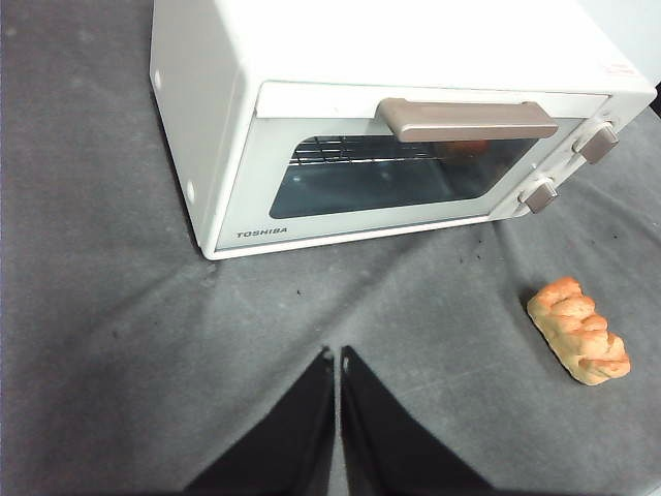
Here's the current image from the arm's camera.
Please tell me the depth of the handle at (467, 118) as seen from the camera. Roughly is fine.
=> about 29 cm
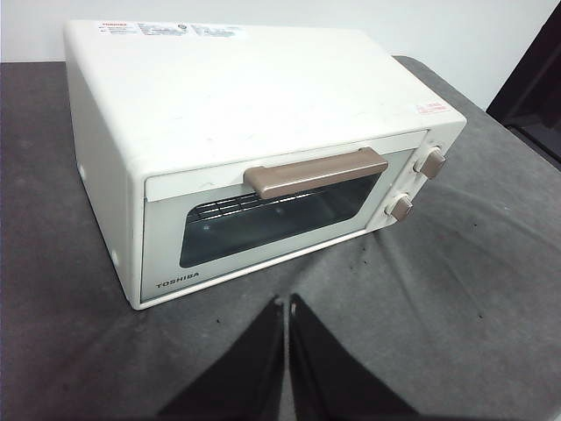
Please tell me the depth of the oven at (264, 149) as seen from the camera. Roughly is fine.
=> about 30 cm
